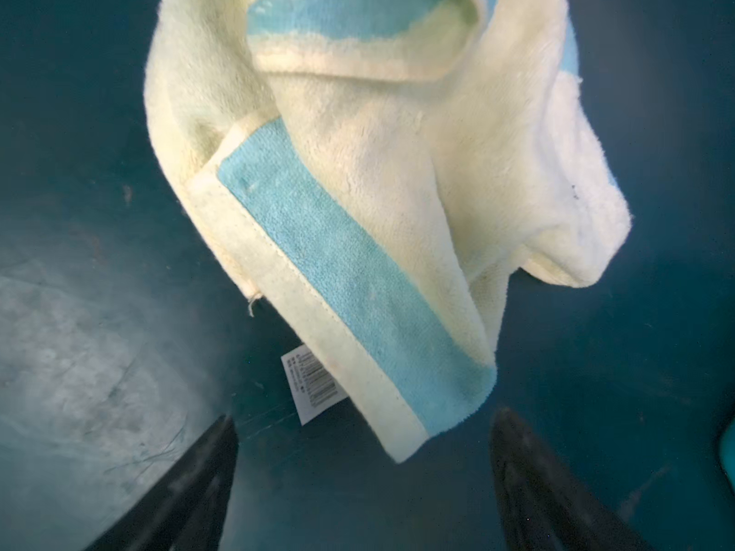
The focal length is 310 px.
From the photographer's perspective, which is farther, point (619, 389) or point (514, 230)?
point (619, 389)

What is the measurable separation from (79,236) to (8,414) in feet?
0.205

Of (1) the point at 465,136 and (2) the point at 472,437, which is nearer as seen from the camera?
(1) the point at 465,136

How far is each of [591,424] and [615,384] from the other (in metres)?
0.030

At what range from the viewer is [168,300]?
122 millimetres

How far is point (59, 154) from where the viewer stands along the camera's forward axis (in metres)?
0.109

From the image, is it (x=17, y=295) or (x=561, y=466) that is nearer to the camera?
(x=561, y=466)

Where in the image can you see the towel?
(385, 166)

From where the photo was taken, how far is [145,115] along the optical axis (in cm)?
11.9

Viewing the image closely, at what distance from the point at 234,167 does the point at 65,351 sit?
0.300 feet

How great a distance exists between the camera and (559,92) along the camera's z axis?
0.470 ft

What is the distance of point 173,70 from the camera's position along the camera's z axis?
0.321 feet

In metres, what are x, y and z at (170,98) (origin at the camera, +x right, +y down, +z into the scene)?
(-0.069, -0.058, 0.101)

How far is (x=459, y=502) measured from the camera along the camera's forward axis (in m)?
0.165

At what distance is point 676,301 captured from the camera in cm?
22.8

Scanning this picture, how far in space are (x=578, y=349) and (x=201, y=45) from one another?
0.236m

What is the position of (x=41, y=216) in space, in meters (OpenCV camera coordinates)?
(-0.122, -0.021, 0.107)

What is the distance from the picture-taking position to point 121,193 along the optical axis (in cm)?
11.6
